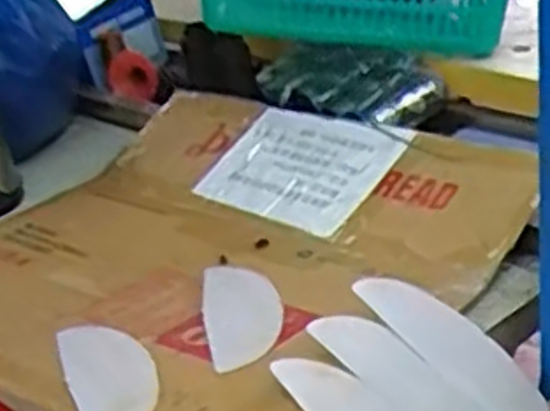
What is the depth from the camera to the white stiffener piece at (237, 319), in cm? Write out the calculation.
Opposite edges: (226, 264), (226, 373)
Physical size parallel to the image plane ≈ 9.3 cm
Size in pixels = 373 - 264 = 109 px
Focal length ≈ 1000 px
Distance from the camera = focal length · physical size / size in pixels = 1000 · 9.3 / 109 = 85.3 cm
